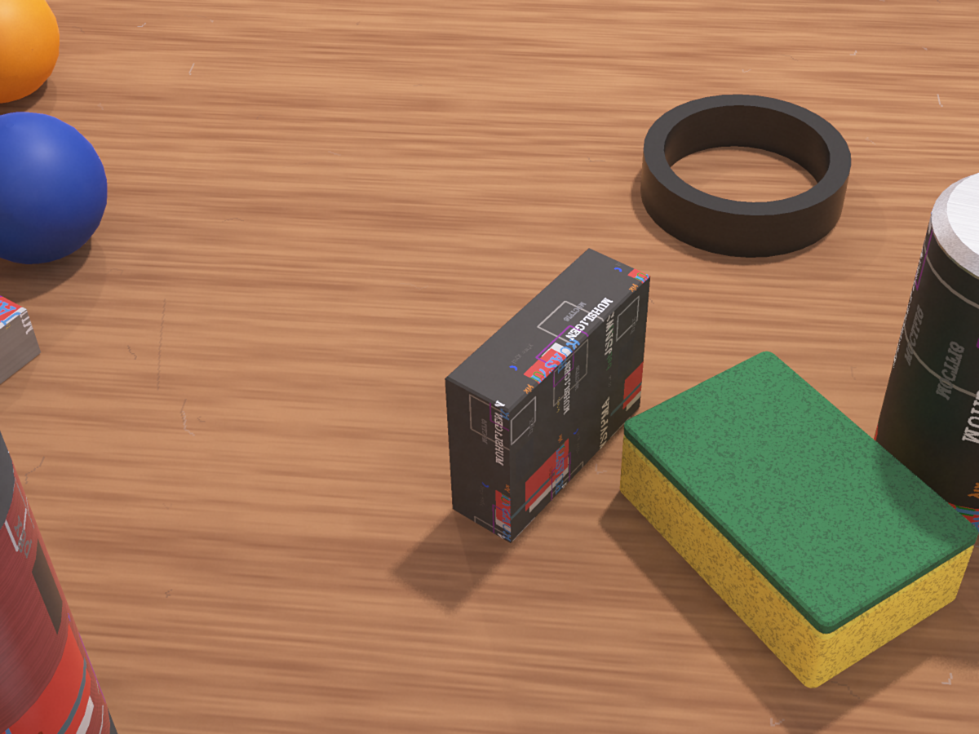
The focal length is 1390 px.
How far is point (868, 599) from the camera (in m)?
0.44
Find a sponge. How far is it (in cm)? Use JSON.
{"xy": [794, 515], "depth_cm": 46.9}
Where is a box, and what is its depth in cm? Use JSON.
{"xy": [546, 392], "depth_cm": 47.9}
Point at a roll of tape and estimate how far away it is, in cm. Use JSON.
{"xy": [737, 218], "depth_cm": 61.0}
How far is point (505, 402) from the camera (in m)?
0.46
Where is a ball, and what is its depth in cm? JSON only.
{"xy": [46, 188], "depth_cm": 58.8}
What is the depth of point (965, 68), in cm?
73.1
